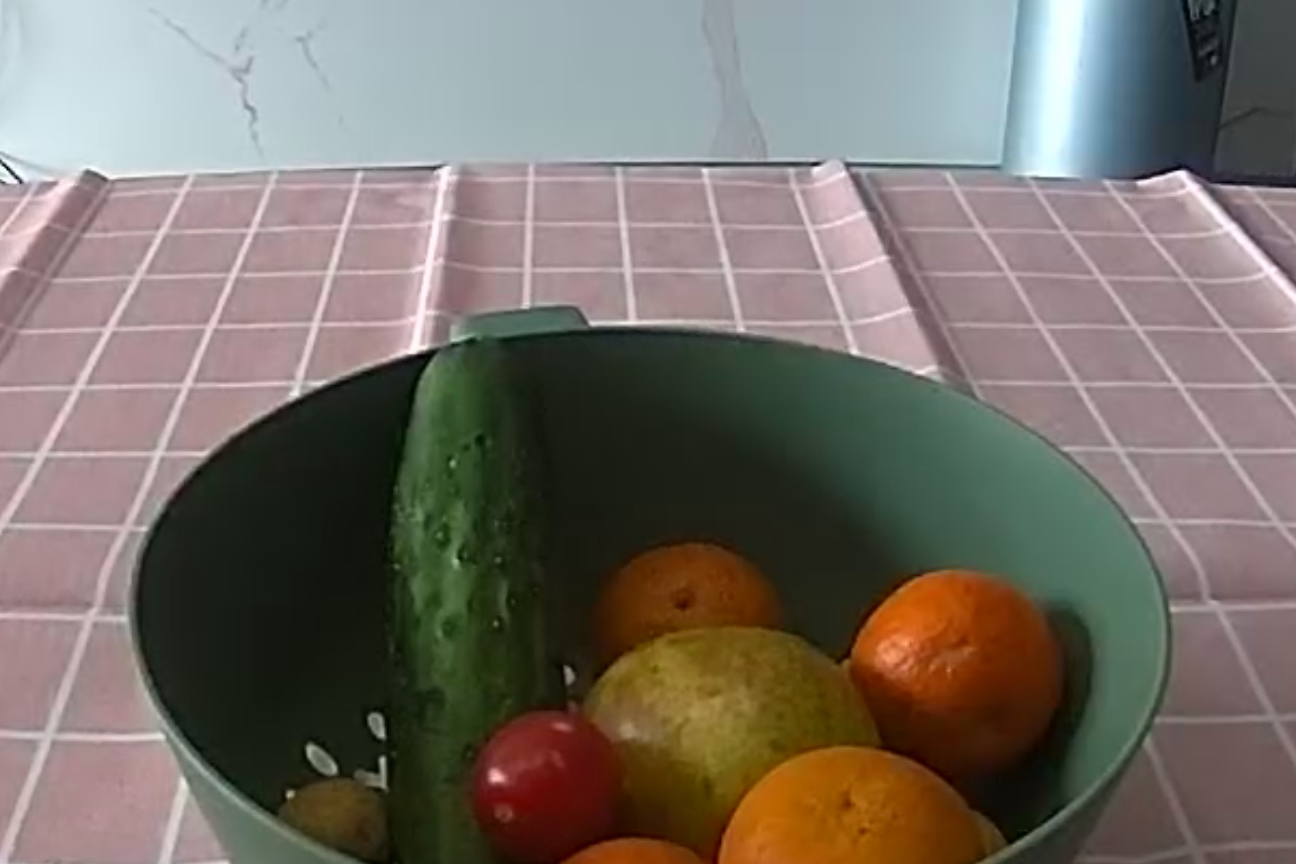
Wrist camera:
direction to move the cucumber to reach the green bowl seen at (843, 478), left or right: right
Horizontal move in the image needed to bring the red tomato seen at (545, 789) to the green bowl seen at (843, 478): right.
